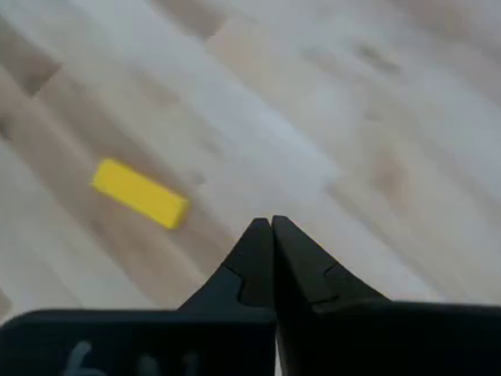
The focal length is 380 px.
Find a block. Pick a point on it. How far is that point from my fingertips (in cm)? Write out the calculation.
Where the fingertips would meet: pixel (263, 235), depth ≈ 10.9 cm
Block: pixel (117, 181), depth ≈ 29.3 cm
Forward = object depth - fingertip depth = 29.3 - 10.9 = 18.4 cm
Right of the fingertips ≈ -9.6 cm
Down from the fingertips ≈ -1.1 cm
Distance = sqrt(forward^2 + right^2 + down^2) = sqrt(18.4^2 + (-9.6)^2 + (-1.1)^2) = 20.8 cm
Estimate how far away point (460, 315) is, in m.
0.035
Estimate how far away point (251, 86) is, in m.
0.292
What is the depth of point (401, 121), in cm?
27.3
